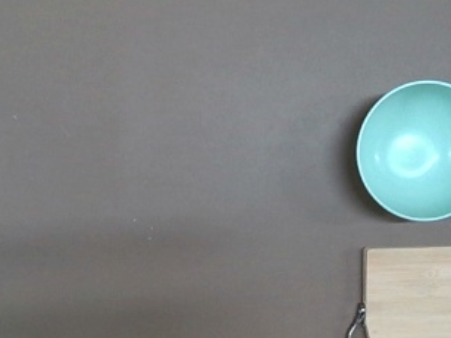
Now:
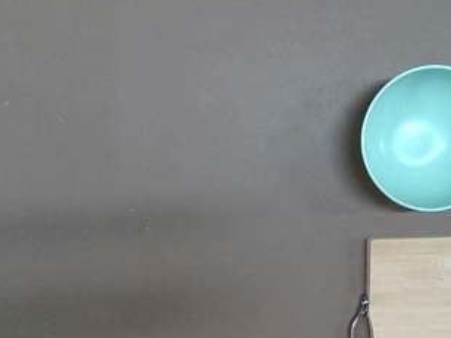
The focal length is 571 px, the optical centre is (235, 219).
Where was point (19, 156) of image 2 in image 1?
[26, 168]
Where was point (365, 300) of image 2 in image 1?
[361, 308]
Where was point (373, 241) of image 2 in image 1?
[370, 251]
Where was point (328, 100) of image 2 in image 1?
[325, 114]
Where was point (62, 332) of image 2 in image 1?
out of view
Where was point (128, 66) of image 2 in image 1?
[132, 82]
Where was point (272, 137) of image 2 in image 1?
[271, 150]
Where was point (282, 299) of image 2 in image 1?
[281, 307]
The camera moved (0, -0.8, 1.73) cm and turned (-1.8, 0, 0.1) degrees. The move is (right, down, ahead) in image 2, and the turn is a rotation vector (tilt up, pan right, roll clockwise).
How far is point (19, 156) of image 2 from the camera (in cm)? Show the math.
Match in image 1: (26, 168)
Lens distortion: small
Corrected for the turn = (26, 168) rotated by (1.8, 0, -0.1) degrees = (25, 150)
Disparity in x = 25 - 19 = 6 px, too small to triangulate
Depth ≈ 57.3 cm
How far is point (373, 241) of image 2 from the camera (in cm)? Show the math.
Match in image 1: (370, 251)
Lens distortion: small
Corrected for the turn = (370, 251) rotated by (1.8, 0, -0.1) degrees = (370, 233)
Disparity in y = 233 - 241 = -8 px, too small to triangulate
Depth ≈ 57.4 cm
